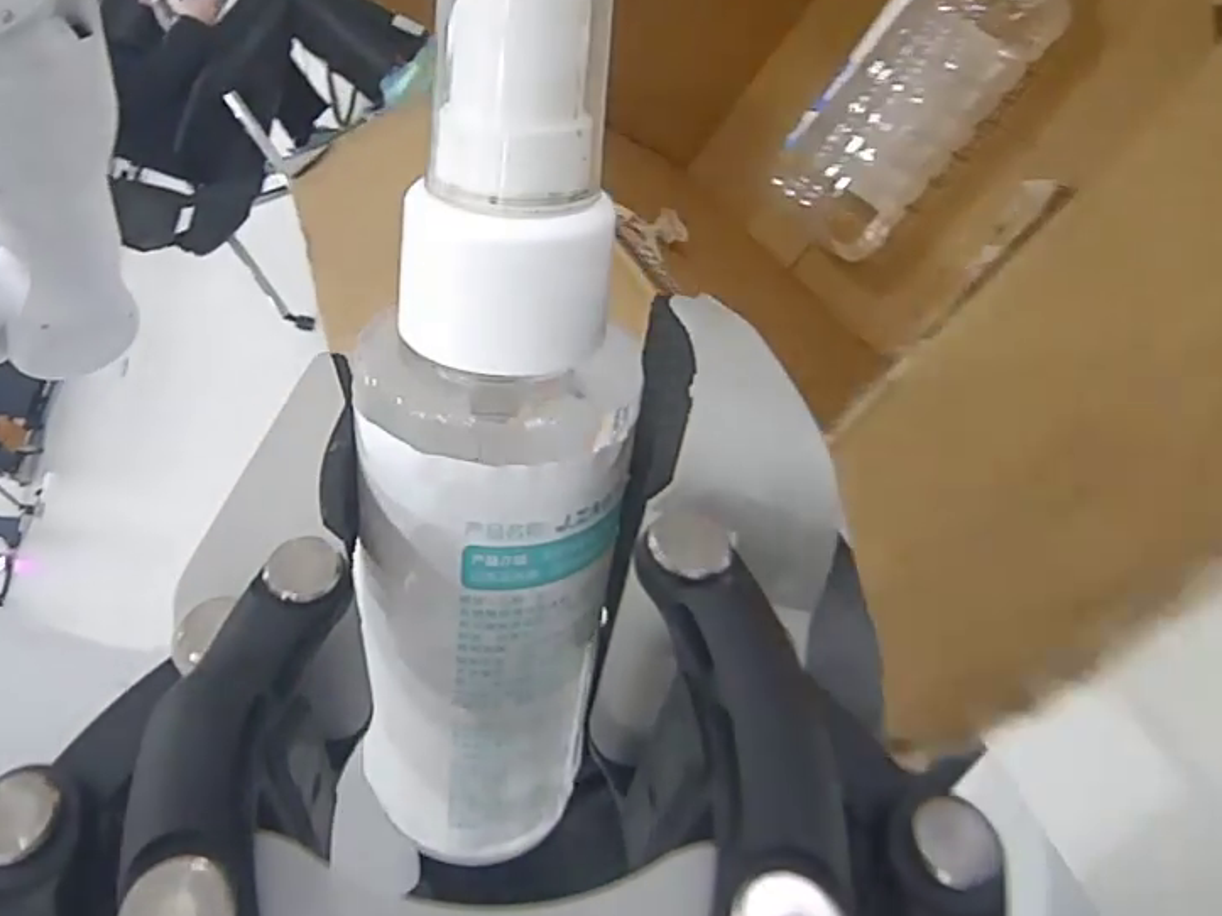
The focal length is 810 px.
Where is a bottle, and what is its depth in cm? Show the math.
Position in the image: (499, 382)
Endpoints: (352, 396), (638, 396)
Size in pixels = 638 - 352 = 286 px
Actual size: about 3.5 cm
Distance from the camera = focal length * actual size / size in pixels = 810 * 3.5 / 286 = 9.9 cm
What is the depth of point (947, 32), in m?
0.34
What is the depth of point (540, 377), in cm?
9.7
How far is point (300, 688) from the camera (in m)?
0.07
